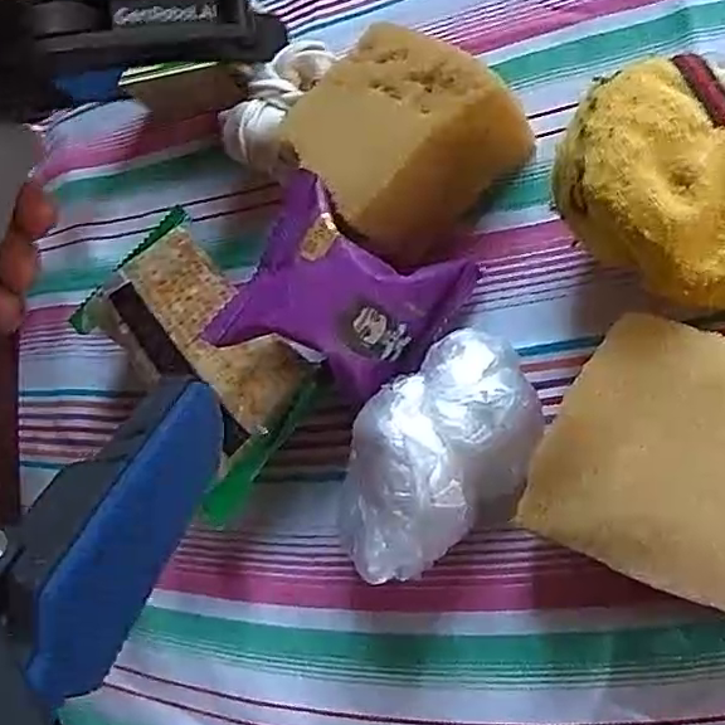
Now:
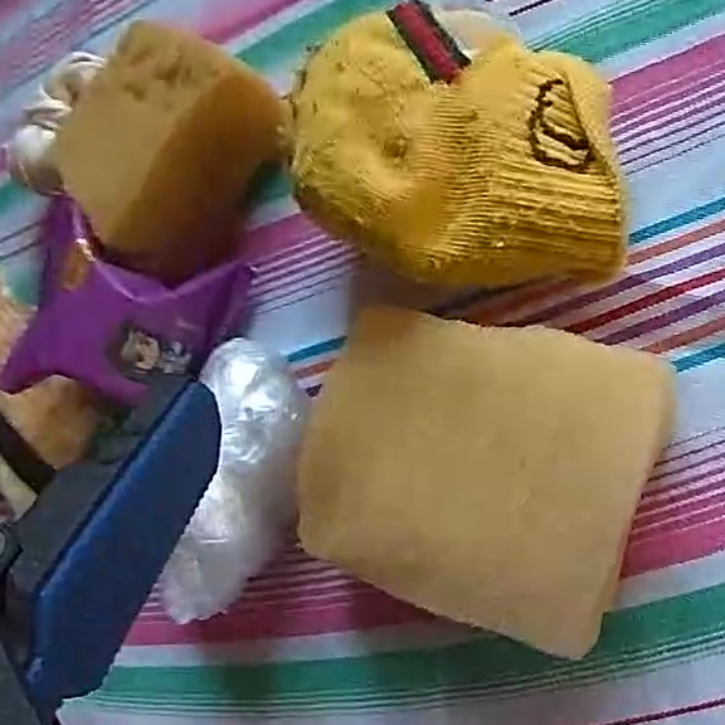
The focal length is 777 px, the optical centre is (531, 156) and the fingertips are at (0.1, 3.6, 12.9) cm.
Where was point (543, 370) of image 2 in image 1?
out of view
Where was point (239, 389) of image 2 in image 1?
[475, 373]
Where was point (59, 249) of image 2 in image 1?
[297, 220]
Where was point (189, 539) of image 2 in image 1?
[411, 502]
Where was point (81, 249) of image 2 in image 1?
[324, 223]
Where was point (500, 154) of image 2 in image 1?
out of view
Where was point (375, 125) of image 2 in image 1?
[666, 155]
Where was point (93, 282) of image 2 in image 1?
[335, 256]
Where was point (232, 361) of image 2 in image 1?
[468, 347]
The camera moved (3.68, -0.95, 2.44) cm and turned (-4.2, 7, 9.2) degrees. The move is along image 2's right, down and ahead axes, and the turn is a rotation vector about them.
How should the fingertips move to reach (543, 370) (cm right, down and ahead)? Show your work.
Same point in image 1: out of view, so can't triangulate
Depth ≈ 12.9 cm
Right of the camera = (x − centre x) × depth ÷ focal length = (543 − 531) × 12.9 ÷ 777 = 0.2 cm
Down from the camera = (y − centre y) × depth ÷ focal length = (370 − 156) × 12.9 ÷ 777 = 3.6 cm
From the fingertips = (right, down, depth) − fingertips = (0.2, 3.6, 12.9) − (0.1, 3.6, 12.9) = (0.1, 0.0, 0.0) cm
Between the fingers? yes
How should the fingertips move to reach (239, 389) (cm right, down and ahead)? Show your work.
Same point in image 1: (475, 373)
Lens distortion: too large to triangulate
Depth ≈ 15.8 cm
Right of the camera ≈ -6.5 cm
Down from the camera ≈ 5.2 cm
From the fingertips = (right, down, depth) − fingertips = (-6.5, 5.2, 15.8) − (0.1, 3.6, 12.9) = (-6.6, 1.6, 2.9) cm
Between the fingers? no
